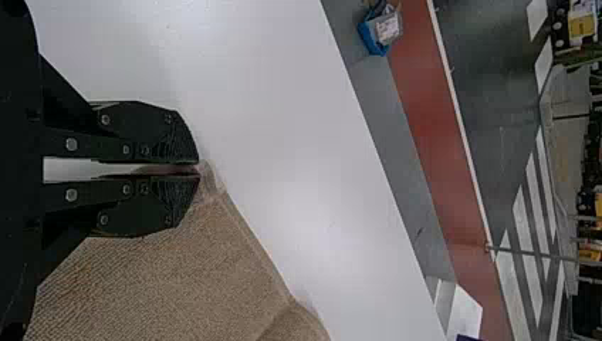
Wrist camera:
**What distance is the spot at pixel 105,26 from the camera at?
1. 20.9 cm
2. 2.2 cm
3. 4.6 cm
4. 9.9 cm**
1.

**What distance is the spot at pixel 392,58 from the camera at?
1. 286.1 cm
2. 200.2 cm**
2.

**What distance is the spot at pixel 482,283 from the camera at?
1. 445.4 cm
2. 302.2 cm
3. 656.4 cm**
2.

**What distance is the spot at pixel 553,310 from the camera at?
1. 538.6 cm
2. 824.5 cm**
1.

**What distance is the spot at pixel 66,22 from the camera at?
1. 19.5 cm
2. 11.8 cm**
1.

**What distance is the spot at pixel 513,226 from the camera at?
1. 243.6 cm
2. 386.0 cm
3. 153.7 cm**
2.

